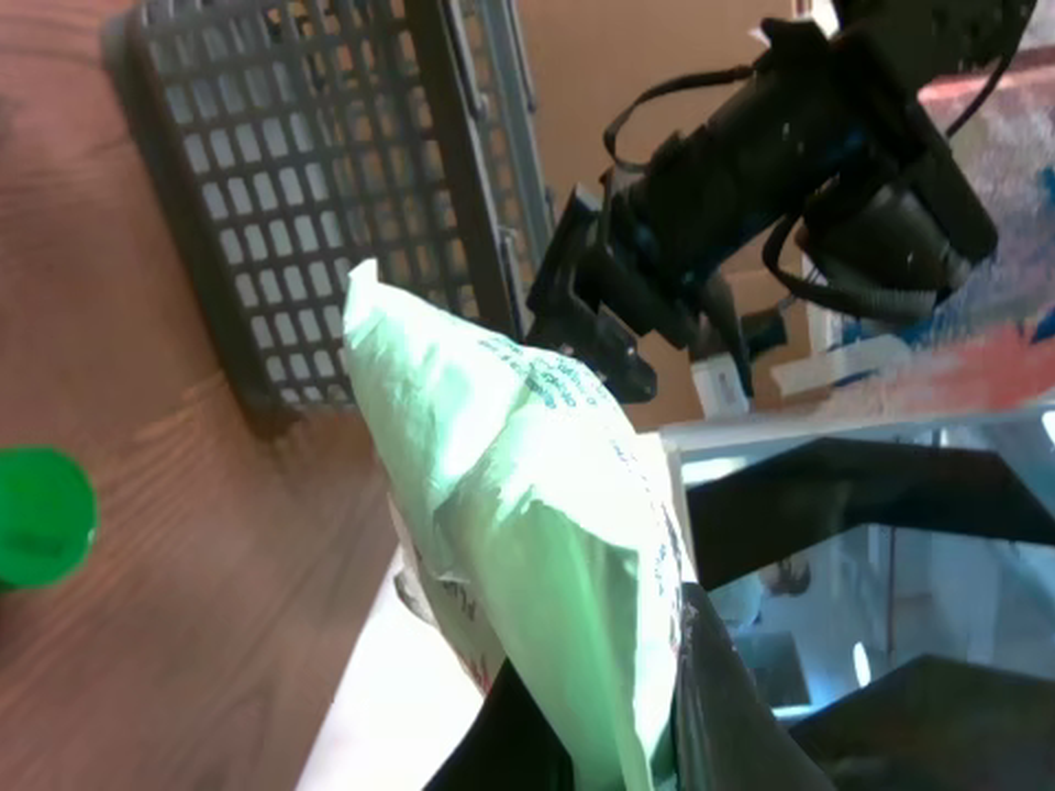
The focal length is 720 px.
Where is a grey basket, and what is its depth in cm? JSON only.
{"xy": [330, 113], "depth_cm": 51.0}
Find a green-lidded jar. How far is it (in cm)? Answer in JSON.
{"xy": [3, 502], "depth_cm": 31.5}
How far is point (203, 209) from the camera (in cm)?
55.5
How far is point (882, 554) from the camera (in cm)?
86.6
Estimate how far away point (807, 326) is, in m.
1.006
